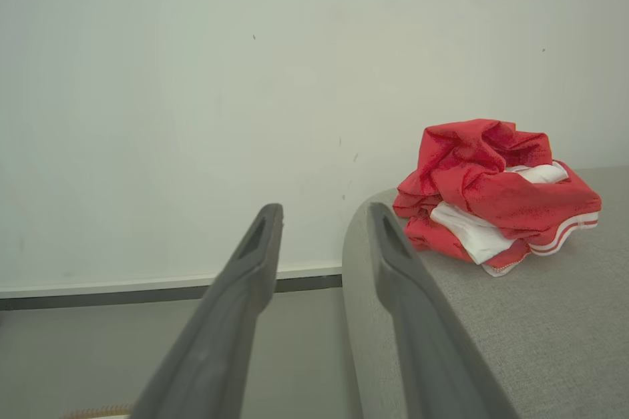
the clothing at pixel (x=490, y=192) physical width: 18.0 centimetres
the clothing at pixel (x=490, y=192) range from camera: 30.7 centimetres
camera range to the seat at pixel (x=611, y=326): 26.2 centimetres
